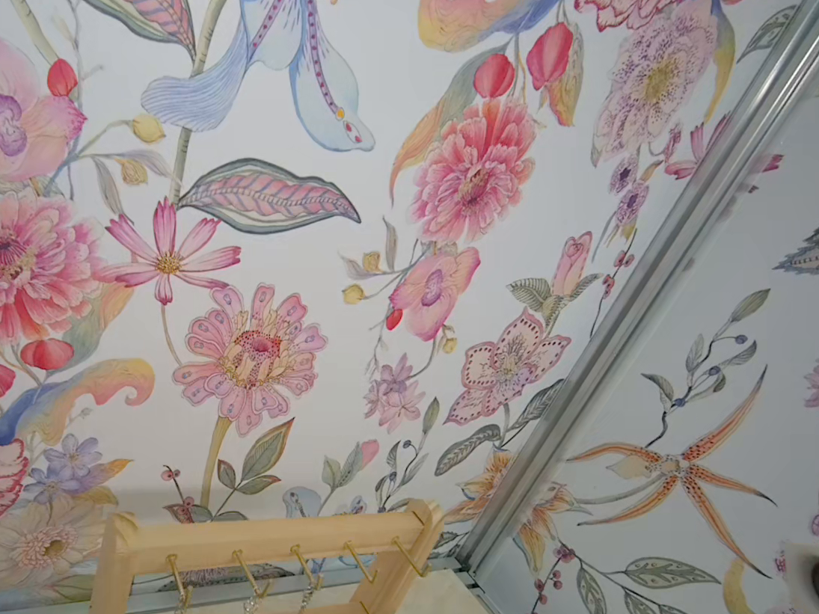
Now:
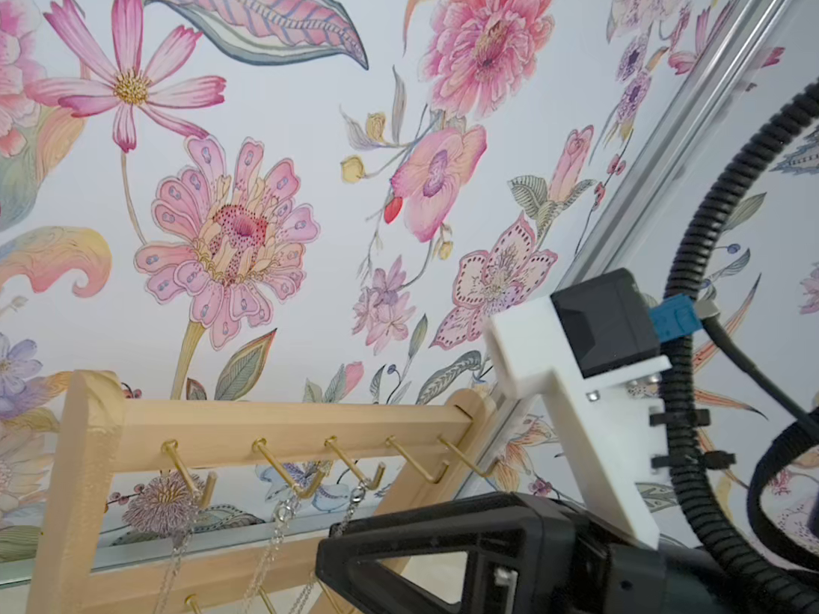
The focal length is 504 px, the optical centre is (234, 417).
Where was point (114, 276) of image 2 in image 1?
[156, 389]
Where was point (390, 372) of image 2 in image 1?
[405, 446]
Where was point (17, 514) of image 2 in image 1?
[81, 566]
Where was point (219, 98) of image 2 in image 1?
[236, 260]
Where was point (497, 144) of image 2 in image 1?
[491, 259]
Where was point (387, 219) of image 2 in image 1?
[390, 327]
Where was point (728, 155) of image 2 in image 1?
[733, 251]
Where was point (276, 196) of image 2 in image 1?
[287, 320]
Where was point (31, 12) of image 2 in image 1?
[96, 228]
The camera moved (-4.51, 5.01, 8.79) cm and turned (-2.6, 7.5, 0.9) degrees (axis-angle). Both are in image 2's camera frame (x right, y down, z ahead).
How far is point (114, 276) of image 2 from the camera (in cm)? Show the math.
Match in image 1: (156, 389)
Lens distortion: small, but non-square pixels can throw off triangulation
Estimated depth ≈ 34.7 cm
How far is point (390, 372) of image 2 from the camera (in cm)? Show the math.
Match in image 1: (405, 446)
Lens distortion: small
With the camera's turn undone = (405, 446) rotated by (2.6, -7.5, -0.9) degrees = (334, 420)
Shift in x = 334 - 390 = -56 px
Pixels from centre = 334 - 234 = 100 px
Depth = (focal length · move right - pixels from centre · move ahead) / shift = (504 · (-4.51) - 100 · 8.79) / (-56) = (-2273.04 - 879) / (-56) = -3152.04 / (-56) = 56.3 cm
